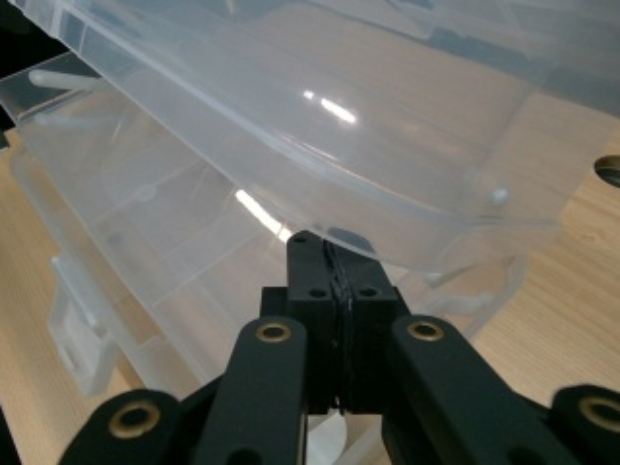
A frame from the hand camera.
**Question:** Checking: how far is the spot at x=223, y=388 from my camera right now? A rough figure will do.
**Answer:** The spot at x=223, y=388 sits 6 cm from the camera.

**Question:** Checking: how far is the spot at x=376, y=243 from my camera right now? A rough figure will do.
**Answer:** The spot at x=376, y=243 sits 9 cm from the camera.

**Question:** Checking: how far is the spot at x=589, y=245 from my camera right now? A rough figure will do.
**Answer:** The spot at x=589, y=245 sits 35 cm from the camera.

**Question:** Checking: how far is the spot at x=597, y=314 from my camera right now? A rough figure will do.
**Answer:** The spot at x=597, y=314 sits 30 cm from the camera.

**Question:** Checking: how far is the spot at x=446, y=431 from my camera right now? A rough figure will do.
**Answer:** The spot at x=446, y=431 sits 5 cm from the camera.

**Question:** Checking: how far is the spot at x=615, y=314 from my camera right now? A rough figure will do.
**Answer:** The spot at x=615, y=314 sits 30 cm from the camera.

